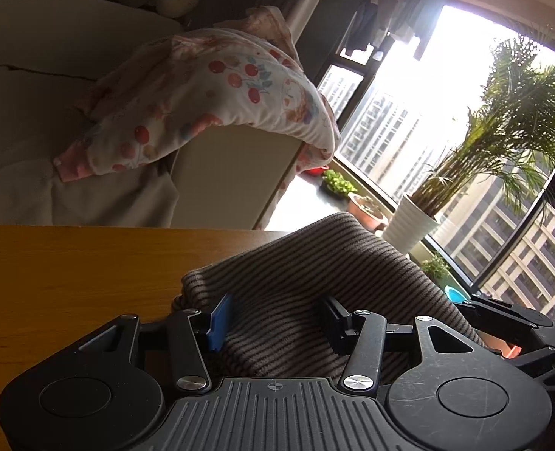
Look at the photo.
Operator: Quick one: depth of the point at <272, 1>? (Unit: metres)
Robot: 0.682
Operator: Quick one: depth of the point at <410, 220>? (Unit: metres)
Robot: 1.717
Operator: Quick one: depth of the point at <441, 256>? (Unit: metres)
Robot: 1.841
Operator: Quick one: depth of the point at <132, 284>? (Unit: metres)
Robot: 0.175
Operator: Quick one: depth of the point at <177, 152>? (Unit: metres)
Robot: 0.436
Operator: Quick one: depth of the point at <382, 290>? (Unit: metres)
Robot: 0.142
